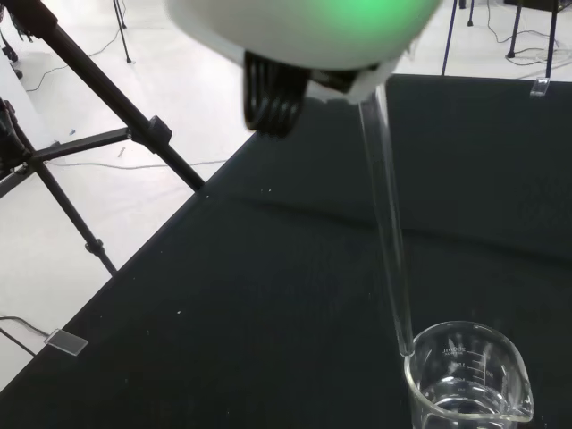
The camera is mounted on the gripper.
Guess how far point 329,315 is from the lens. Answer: It's about 49.8 cm away.
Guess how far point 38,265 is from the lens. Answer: It's about 187.5 cm away.
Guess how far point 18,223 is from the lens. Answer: It's about 210.0 cm away.
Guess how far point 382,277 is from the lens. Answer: It's about 52.2 cm away.
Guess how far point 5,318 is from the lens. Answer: It's about 170.5 cm away.
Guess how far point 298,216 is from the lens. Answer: It's about 61.6 cm away.
